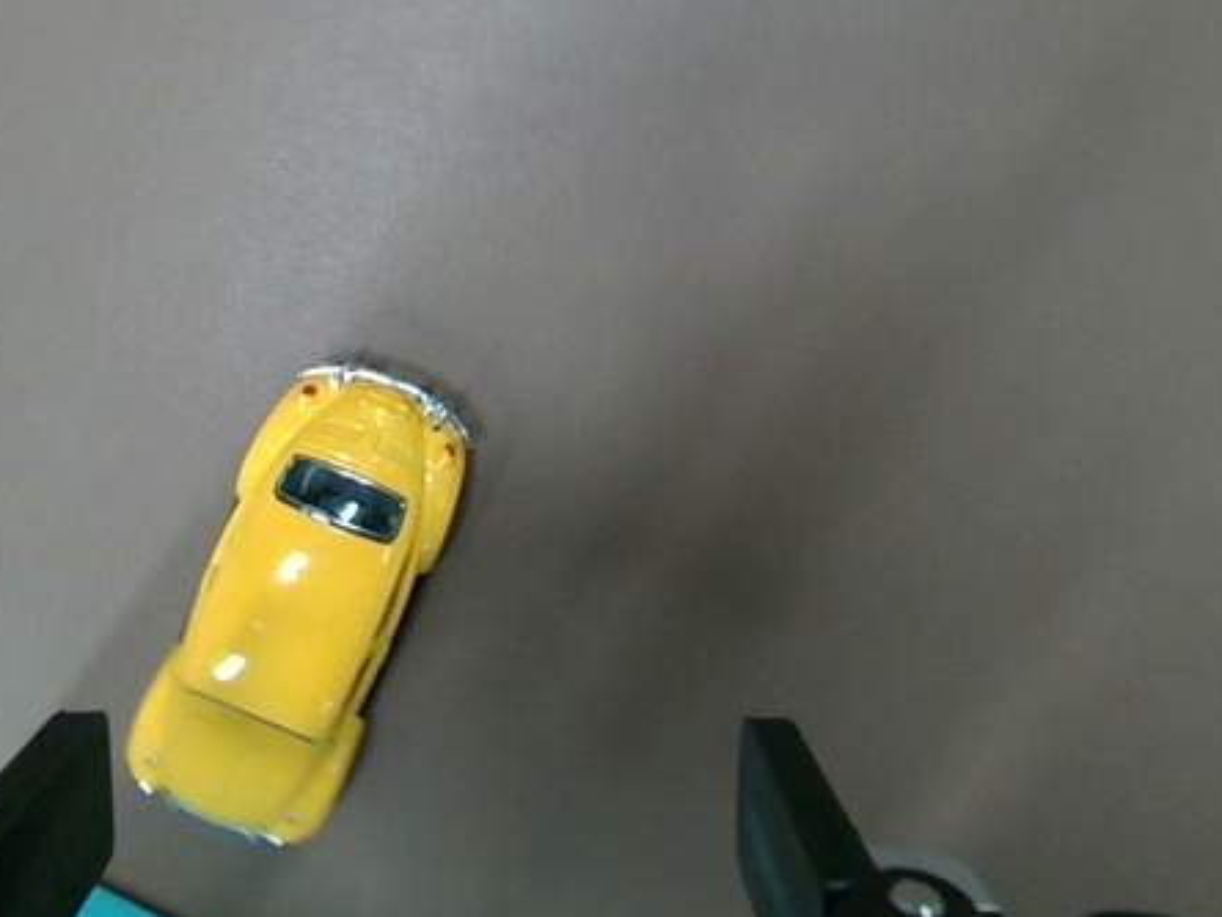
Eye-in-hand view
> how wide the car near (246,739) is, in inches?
1.6 inches
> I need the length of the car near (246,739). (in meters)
0.104 meters
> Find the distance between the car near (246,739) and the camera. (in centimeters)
22.3 centimeters
